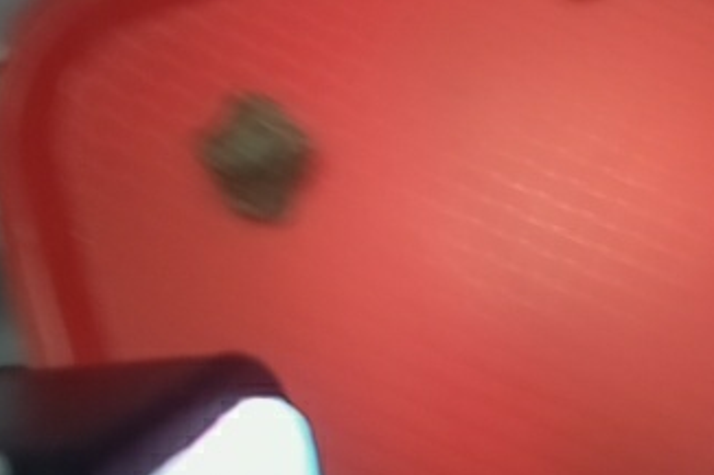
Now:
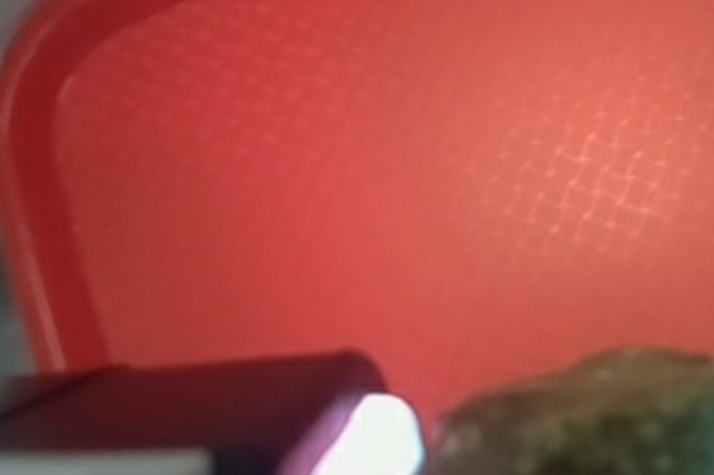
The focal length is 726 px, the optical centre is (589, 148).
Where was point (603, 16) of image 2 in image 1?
[652, 44]
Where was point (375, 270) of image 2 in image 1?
[418, 288]
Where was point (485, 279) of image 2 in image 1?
[533, 299]
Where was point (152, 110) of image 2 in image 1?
[173, 110]
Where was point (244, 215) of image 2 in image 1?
[274, 226]
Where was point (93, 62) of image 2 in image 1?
[107, 54]
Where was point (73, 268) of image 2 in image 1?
[72, 277]
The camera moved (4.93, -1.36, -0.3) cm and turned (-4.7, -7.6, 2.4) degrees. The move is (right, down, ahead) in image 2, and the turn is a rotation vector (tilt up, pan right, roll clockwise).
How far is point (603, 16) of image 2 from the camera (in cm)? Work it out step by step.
Match in image 1: (652, 44)
Lens distortion: small
Corrected for the turn = (652, 44) rotated by (4.7, 7.6, -2.4) degrees = (747, -25)
Parallax in x = 747 - 603 = 144 px
Pixels from centre = 747 - 589 = 158 px
Depth = (focal length × move right - pixels from centre × move ahead) / parallax = (726 × 4.93 - 158 × (-0.3)) / 144 = (3579.18 - (-47.4)) / 144 = 3626.58 / 144 = 25.2 cm
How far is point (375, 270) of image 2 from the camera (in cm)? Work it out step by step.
Match in image 1: (418, 288)
Lens distortion: small
Corrected for the turn = (418, 288) rotated by (4.7, 7.6, -2.4) degrees = (523, 229)
Parallax in x = 523 - 375 = 148 px
Pixels from centre = 523 - 589 = -66 px
Depth = (focal length × move right - pixels from centre × move ahead) / parallax = (726 × 4.93 - (-66) × (-0.3)) / 148 = (3579.18 - 19.8) / 148 = 3559.38 / 148 = 24.0 cm
